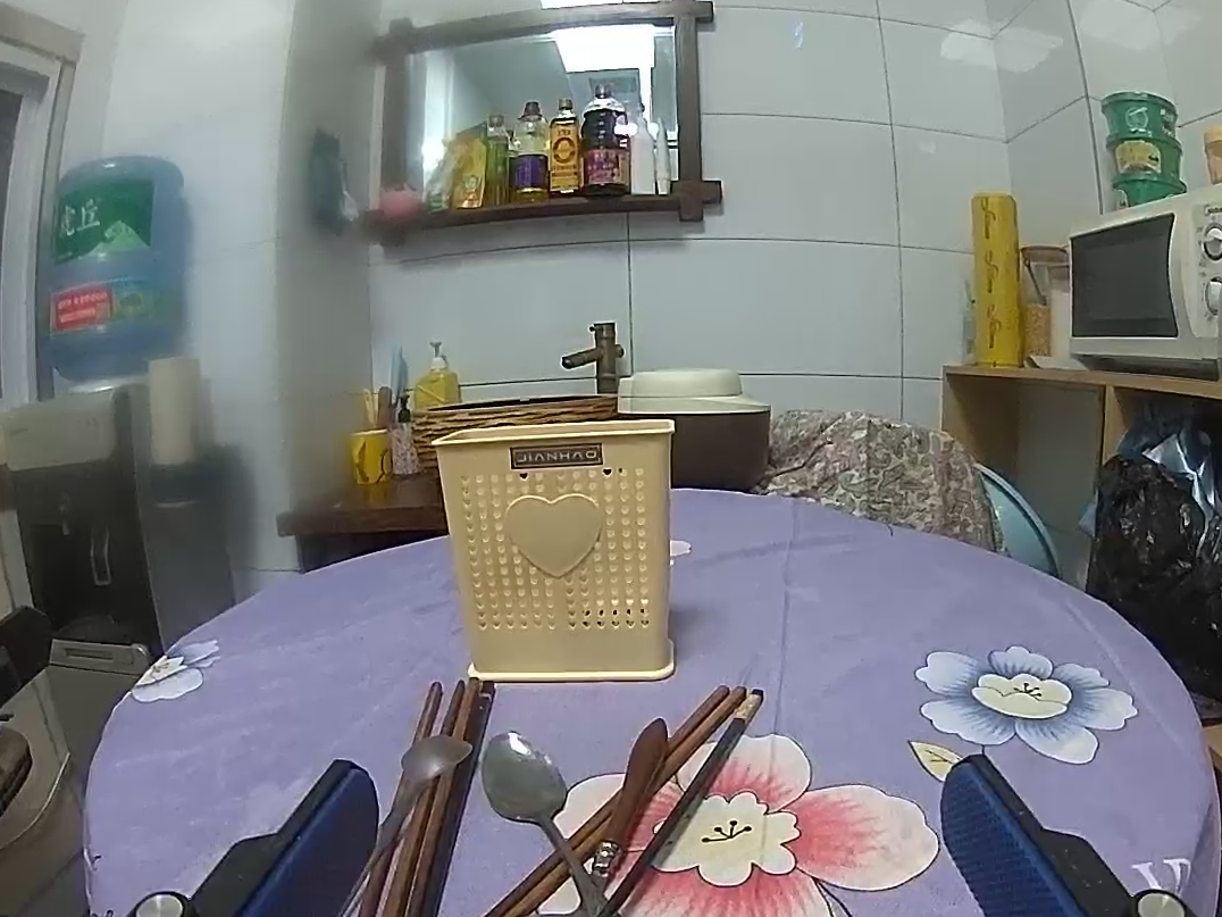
**Question:** Looking at the cream perforated holder at (558, 557), how wide is it? [meters] Number only.
**Answer:** 0.131

**Question:** What distance is the cream perforated holder at (558, 557) from the camera at? [meters] Number only.
**Answer:** 0.409

